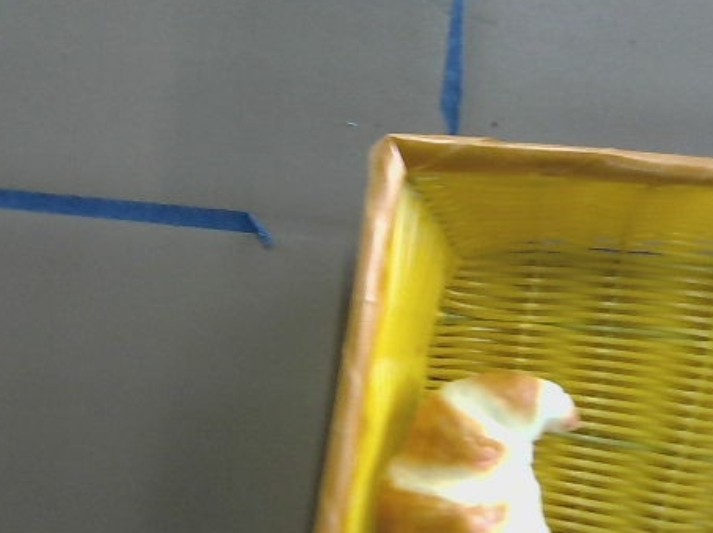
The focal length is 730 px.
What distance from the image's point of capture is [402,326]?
0.950 ft

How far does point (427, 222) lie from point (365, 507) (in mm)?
113

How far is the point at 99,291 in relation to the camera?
1.164 ft

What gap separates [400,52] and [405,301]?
0.129m

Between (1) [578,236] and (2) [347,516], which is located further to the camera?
(1) [578,236]

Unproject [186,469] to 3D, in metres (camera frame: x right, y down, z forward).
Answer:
(-0.079, 0.095, 0.346)

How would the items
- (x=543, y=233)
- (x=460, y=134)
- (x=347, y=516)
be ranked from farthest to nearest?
(x=460, y=134) > (x=543, y=233) > (x=347, y=516)

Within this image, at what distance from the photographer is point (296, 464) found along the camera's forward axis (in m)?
0.341

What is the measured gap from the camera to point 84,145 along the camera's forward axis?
1.177 feet

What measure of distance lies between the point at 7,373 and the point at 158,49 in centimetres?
17.5

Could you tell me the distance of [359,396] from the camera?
267mm

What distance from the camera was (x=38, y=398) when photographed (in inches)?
13.99

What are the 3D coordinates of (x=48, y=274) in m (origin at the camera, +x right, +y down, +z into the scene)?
(-0.151, 0.004, 0.358)

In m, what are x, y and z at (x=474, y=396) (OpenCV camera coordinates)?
(0.047, 0.051, 0.290)

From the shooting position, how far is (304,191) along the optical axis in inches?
13.64

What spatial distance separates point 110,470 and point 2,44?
0.721ft

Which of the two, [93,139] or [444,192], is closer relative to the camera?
[444,192]

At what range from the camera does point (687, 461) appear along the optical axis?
314 millimetres

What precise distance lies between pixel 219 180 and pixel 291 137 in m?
0.041

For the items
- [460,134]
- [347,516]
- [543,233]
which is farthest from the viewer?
[460,134]

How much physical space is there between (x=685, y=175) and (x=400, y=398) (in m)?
0.140

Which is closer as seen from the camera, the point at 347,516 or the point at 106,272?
the point at 347,516

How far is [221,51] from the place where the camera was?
0.354 m
